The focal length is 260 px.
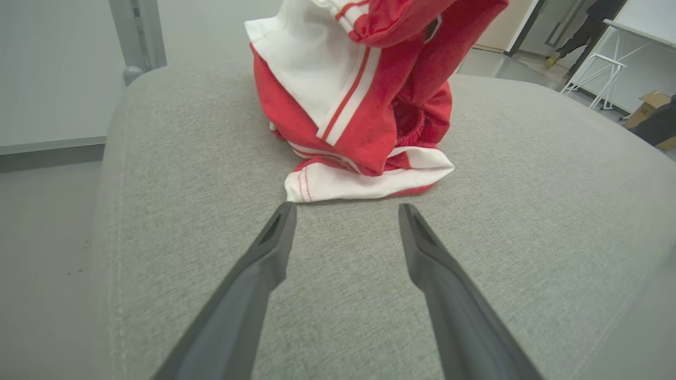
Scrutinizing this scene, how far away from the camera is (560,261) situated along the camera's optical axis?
0.210 metres

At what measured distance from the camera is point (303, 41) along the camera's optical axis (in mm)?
191

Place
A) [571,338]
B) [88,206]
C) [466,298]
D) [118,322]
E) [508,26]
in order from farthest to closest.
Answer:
1. [508,26]
2. [88,206]
3. [571,338]
4. [118,322]
5. [466,298]

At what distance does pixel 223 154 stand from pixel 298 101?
0.078m

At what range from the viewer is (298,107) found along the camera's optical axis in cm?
19.5

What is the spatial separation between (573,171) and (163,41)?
2.439 ft

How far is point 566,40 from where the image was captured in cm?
333.0

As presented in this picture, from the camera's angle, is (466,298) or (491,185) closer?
(466,298)

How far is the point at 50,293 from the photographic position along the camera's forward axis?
1.315ft

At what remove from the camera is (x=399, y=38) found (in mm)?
143

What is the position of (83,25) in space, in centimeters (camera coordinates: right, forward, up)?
(-46.0, 44.4, 29.9)

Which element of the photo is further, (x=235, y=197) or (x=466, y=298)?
(x=235, y=197)

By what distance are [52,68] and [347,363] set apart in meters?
0.713

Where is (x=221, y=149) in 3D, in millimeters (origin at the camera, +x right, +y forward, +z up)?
(-97, 218, 33)

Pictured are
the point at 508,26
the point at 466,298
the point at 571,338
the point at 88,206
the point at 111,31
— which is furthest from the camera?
the point at 508,26

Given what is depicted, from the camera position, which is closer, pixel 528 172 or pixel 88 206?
pixel 528 172

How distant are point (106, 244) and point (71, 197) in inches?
21.09

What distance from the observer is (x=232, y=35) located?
0.569m

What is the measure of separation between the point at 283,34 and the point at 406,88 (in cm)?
10.5

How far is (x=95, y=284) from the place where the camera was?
0.163m

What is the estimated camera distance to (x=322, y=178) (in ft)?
0.622

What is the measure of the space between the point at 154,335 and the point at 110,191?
13.9 cm

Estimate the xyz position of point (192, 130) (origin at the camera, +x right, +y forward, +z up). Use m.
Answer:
(-0.130, 0.232, 0.053)
